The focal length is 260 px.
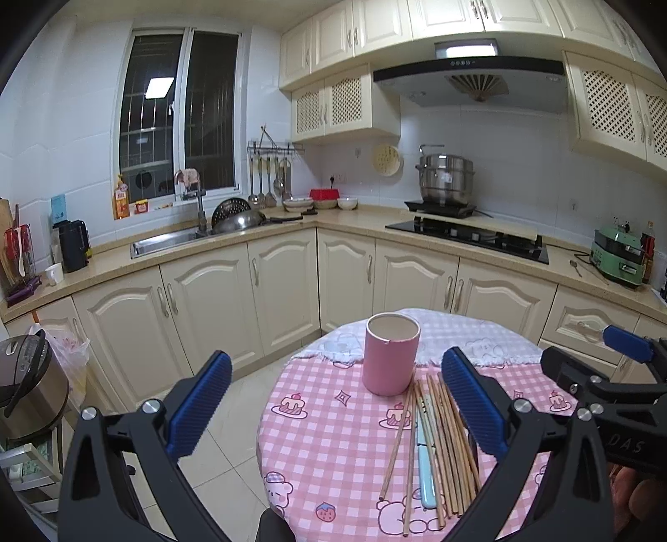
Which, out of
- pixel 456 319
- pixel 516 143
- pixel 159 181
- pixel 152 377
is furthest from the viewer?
pixel 159 181

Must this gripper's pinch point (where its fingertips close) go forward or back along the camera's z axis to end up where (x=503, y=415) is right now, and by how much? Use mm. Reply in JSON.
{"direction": "back", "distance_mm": 67}

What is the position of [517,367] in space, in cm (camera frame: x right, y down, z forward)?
(35.1, 17.1, 38.6)

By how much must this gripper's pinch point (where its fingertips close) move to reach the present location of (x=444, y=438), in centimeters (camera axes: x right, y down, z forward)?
(14.7, 18.1, 14.6)

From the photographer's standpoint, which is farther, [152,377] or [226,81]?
[226,81]

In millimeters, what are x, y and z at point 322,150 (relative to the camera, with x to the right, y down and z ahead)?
(-114, -1073, 1951)

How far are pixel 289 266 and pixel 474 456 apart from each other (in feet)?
4.04

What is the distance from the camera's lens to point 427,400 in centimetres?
34.2

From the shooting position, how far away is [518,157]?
3.290 feet

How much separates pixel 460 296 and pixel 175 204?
1.61 metres

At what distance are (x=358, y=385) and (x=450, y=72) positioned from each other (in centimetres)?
117.0

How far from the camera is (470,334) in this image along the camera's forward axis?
1.649 ft

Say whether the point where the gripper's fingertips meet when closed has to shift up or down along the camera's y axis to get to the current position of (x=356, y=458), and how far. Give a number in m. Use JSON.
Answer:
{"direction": "down", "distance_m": 0.189}

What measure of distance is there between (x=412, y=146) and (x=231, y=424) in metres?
1.87

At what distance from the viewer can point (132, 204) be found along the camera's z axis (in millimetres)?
1121

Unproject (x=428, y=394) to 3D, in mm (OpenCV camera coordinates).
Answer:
(148, 184, 364)

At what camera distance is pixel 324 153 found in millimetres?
1948

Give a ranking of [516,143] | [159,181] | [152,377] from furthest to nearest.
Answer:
[159,181] → [516,143] → [152,377]

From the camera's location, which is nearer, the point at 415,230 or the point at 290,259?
the point at 415,230

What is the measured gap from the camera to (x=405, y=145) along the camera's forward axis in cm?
146.2

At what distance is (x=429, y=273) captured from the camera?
1.01 metres

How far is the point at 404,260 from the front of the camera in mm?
1085

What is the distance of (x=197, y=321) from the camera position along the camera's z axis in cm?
103.6

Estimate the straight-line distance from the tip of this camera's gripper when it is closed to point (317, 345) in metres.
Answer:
0.38

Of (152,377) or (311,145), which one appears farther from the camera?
(311,145)

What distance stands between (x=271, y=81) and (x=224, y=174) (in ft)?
2.62

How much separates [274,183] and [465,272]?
1444mm
